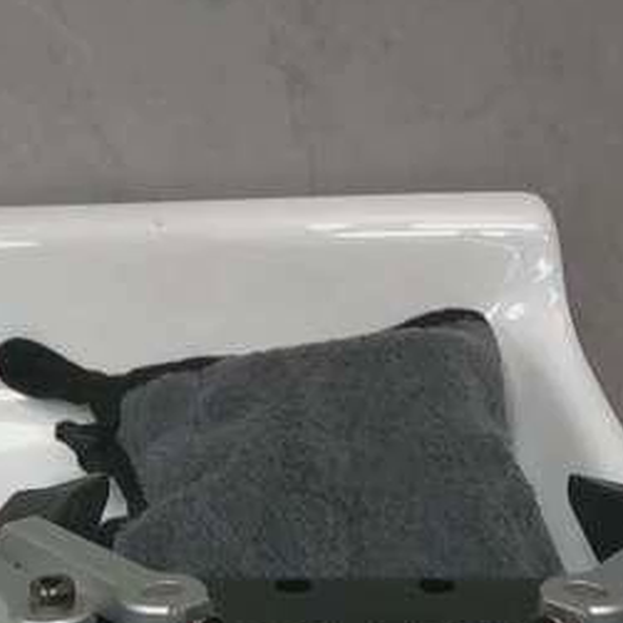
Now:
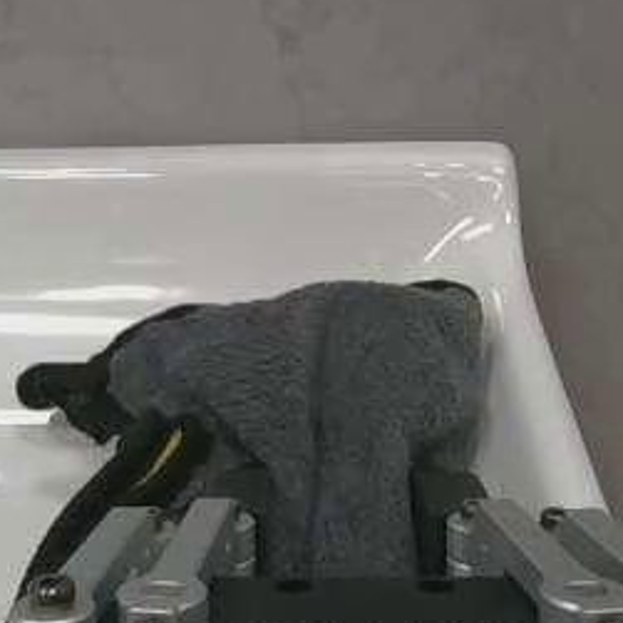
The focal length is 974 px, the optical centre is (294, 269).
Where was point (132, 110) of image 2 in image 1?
[117, 160]
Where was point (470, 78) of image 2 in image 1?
[495, 120]
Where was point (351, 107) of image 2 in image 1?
[364, 154]
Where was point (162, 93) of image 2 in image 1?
[152, 140]
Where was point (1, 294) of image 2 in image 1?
out of view
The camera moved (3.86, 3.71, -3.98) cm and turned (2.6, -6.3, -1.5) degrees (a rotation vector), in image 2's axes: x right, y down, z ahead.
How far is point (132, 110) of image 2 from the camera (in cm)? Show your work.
In image 1: (117, 160)
Lens distortion: small
With the camera's turn undone = (117, 160) rotated by (-2.6, 6.3, 1.5) degrees = (229, 203)
Parallax in x = 229 - 132 = 97 px
Pixels from centre = 229 - 294 = -65 px
Depth = (focal length * move right - pixels from centre * move ahead) / parallax = (974 * 3.86 - (-65) * (-3.98)) / 97 = (3759.64 - 258.7) / 97 = 3500.94 / 97 = 36.1 cm
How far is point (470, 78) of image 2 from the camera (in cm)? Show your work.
In image 1: (495, 120)
Lens distortion: small
With the camera's turn undone = (495, 120) rotated by (-2.6, 6.3, 1.5) degrees = (612, 168)
Parallax in x = 612 - 470 = 142 px
Pixels from centre = 612 - 294 = 318 px
Depth = (focal length * move right - pixels from centre * move ahead) / parallax = (974 * 3.86 - 318 * (-3.98)) / 142 = (3759.64 - (-1265.64)) / 142 = 5025.28 / 142 = 35.4 cm
